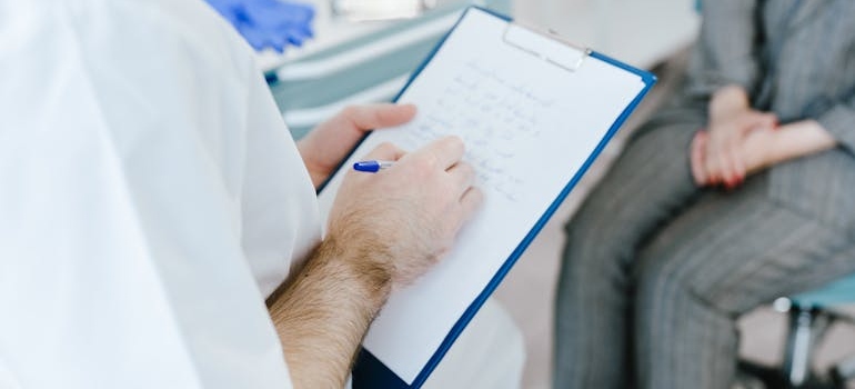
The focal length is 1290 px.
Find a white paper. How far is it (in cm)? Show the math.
Location: (506, 159)
Edge pixels: (393, 369), (540, 36)
Apparent span = sqrt((540 - 393)^2 + (369 - 36)^2) = 364 px
Physical span ≈ 30.0 cm
Depth = focal length * physical span / apparent span = 1290 * 30.0 / 364 = 106.3 cm
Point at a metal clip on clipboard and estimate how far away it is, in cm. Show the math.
Location: (545, 46)
Edge pixels: (504, 31), (583, 60)
Apparent span = sqrt((583 - 504)^2 + (60 - 31)^2) = 84 px
Physical span ≈ 7.2 cm
Depth = focal length * physical span / apparent span = 1290 * 7.2 / 84 = 110.6 cm
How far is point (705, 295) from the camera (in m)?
1.35
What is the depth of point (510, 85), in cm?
110.7
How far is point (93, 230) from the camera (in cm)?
78.6
